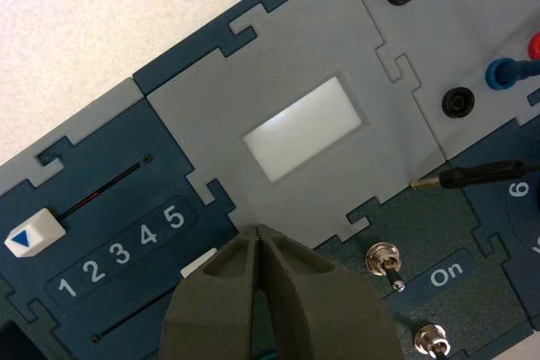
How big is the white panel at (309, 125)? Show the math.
Physical size ≈ 4.9 cm
Endpoints: (257, 160), (349, 99)
Size in the image = √((349 − 257)² + (160 − 99)²) = 110 px
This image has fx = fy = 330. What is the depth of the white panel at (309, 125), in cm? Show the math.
Distance from the camera = focal length × physical size ÷ size in the image = 330 × 4.9 ÷ 110 = 14.7 cm
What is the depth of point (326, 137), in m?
0.145
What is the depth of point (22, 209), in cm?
14.0
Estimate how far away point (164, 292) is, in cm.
15.1
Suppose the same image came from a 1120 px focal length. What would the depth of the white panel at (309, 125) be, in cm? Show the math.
Distance from the camera = focal length × physical size ÷ size in the image = 1120 × 4.9 ÷ 110 = 49.9 cm
